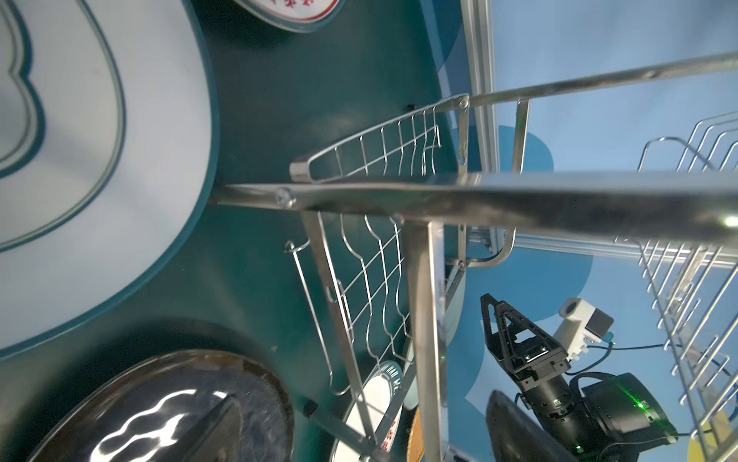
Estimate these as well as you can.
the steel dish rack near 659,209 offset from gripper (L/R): 7 cm to the right
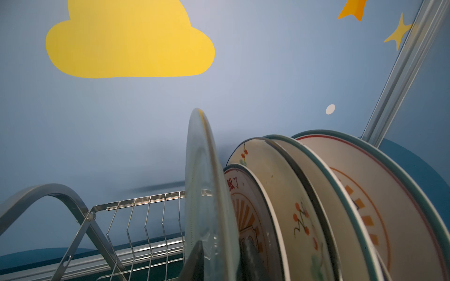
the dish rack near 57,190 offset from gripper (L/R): 19 cm to the left
